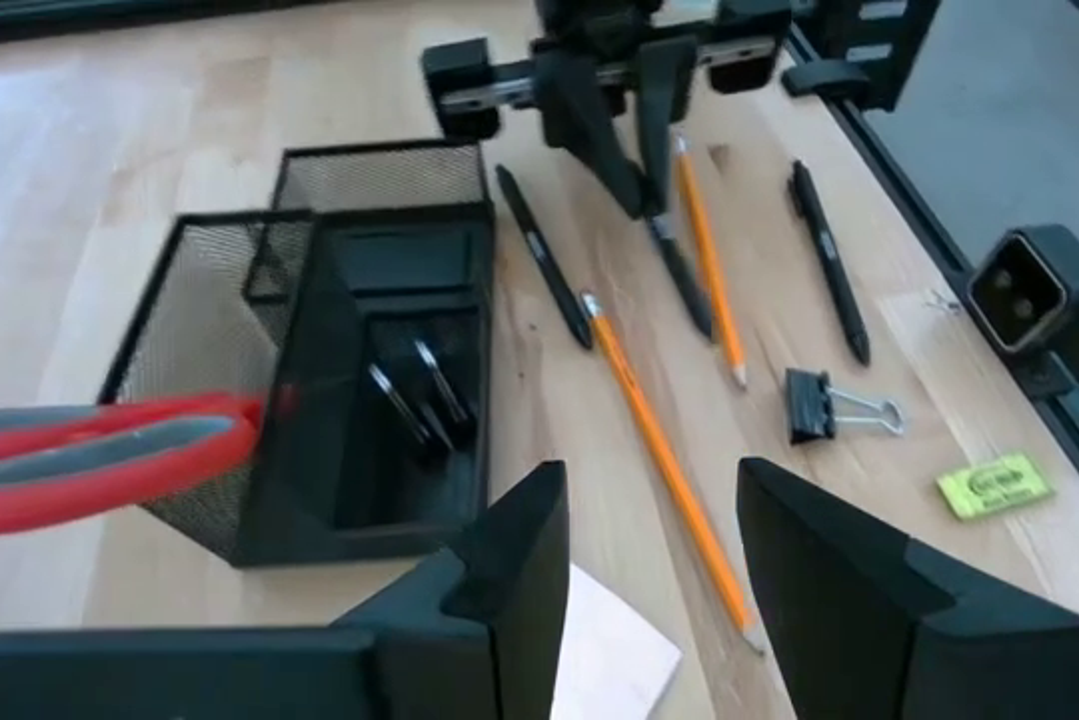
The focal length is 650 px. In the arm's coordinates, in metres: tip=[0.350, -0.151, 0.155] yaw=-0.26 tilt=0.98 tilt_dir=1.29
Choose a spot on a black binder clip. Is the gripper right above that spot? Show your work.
Black binder clip: pixel (812, 417)
Going straight down, the gripper lands at: (611, 671)
Gap right in the image ≈ 0.090 m
Gap up in the image ≈ 0.101 m
Image right, in the arm's axes = (cos(yaw), sin(yaw)) = (cos(-0.26), sin(-0.26)) = (0.966, -0.257)
Image up, in the arm's axes = (-sin(yaw), cos(yaw)) = (0.257, 0.966)
Move = gap right * image right + gap up * image up = 0.090 * (0.966, -0.257) + 0.101 * (0.257, 0.966) = (0.113, 0.074) m
New position = tip + move = (0.350, -0.151) + (0.113, 0.074) = (0.463, -0.077) m
Length of the move = sqrt(0.113^2 + 0.074^2) = 0.135 m
Lined up (within 0.02 m)? 0.135 >= 0.02, so no
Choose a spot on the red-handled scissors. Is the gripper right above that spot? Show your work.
Red-handled scissors: pixel (48, 467)
Going straight down, the gripper lands at: (611, 671)
Gap right in the image ≈ -0.131 m
Gap up in the image ≈ 0.018 m
Image right, in the arm's axes = (cos(yaw), sin(yaw)) = (cos(-0.26), sin(-0.26)) = (0.966, -0.257)
Image up, in the arm's axes = (-sin(yaw), cos(yaw)) = (0.257, 0.966)
Move = gap right * image right + gap up * image up = -0.131 * (0.966, -0.257) + 0.018 * (0.257, 0.966) = (-0.122, 0.051) m
New position = tip + move = (0.350, -0.151) + (-0.122, 0.051) = (0.228, -0.100) m
Length of the move = sqrt((-0.122)^2 + 0.051^2) = 0.132 m
Lined up (within 0.02 m)? 0.132 >= 0.02, so no
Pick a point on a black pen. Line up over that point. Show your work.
Black pen: pixel (804, 193)
Going straight down, the gripper lands at: (611, 671)
Gap right in the image ≈ 0.116 m
Gap up in the image ≈ 0.248 m
Image right, in the arm's axes = (cos(yaw), sin(yaw)) = (cos(-0.26), sin(-0.26)) = (0.966, -0.257)
Image up, in the arm's axes = (-sin(yaw), cos(yaw)) = (0.257, 0.966)
Move = gap right * image right + gap up * image up = 0.116 * (0.966, -0.257) + 0.248 * (0.257, 0.966) = (0.176, 0.210) m
New position = tip + move = (0.350, -0.151) + (0.176, 0.210) = (0.526, 0.059) m
Length of the move = sqrt(0.176^2 + 0.210^2) = 0.274 m
Lined up before the move (within 0.02 m)? 0.274 >= 0.02, so no
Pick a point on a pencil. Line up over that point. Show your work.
Pencil: pixel (652, 433)
Going straight down, the gripper lands at: (611, 671)
Gap right in the image ≈ 0.021 m
Gap up in the image ≈ 0.098 m
Image right, in the arm's axes = (cos(yaw), sin(yaw)) = (cos(-0.26), sin(-0.26)) = (0.966, -0.257)
Image up, in the arm's axes = (-sin(yaw), cos(yaw)) = (0.257, 0.966)
Move = gap right * image right + gap up * image up = 0.021 * (0.966, -0.257) + 0.098 * (0.257, 0.966) = (0.045, 0.089) m
New position = tip + move = (0.350, -0.151) + (0.045, 0.089) = (0.395, -0.062) m
Length of the move = sqrt(0.045^2 + 0.089^2) = 0.100 m
Lined up before the move (within 0.02 m)? 0.100 >= 0.02, so no
